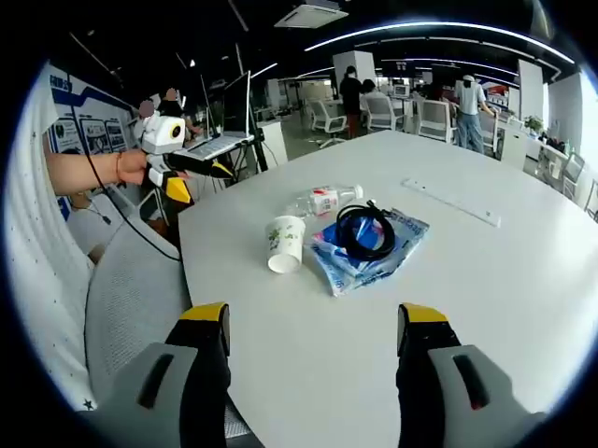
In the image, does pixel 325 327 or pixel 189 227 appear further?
pixel 189 227

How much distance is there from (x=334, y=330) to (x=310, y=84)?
19.333 feet

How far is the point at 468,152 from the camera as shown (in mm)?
675

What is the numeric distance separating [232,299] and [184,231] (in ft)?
1.02

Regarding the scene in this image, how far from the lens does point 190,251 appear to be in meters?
0.40

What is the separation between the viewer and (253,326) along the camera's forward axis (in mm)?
244

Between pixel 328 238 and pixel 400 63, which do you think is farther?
pixel 400 63

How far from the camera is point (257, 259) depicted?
1.168 feet

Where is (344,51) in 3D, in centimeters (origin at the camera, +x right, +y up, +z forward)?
(102.8, 500.5, 432.0)

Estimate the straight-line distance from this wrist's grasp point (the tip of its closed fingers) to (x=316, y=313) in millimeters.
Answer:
147

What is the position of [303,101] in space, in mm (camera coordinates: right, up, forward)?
(-197, 3276, 4876)

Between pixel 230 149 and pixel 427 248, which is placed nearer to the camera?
pixel 427 248

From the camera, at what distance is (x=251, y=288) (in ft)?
0.99

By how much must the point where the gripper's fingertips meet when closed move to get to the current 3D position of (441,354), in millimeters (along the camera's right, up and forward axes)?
(42, 0, -76)

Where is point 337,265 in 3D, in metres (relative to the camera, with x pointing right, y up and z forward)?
(0.042, -0.074, 0.294)

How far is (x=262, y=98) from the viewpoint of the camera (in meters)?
4.65

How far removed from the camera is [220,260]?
0.37 metres

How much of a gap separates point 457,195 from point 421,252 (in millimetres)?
259

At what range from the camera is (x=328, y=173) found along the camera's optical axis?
62.4 cm

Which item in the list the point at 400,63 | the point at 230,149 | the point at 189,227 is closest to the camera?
the point at 189,227

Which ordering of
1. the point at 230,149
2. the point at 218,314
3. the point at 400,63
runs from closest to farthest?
1. the point at 218,314
2. the point at 230,149
3. the point at 400,63

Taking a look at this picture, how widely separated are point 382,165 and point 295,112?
5.16m

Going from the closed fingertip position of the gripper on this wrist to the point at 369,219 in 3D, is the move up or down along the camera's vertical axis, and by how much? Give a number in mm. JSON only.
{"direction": "up", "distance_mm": 51}

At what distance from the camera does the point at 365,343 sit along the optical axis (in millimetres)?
203

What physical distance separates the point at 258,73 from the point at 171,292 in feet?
18.98

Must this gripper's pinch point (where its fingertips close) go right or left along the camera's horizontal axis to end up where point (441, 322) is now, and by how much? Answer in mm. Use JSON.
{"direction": "right", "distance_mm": 55}

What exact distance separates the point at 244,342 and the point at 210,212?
1.385 feet
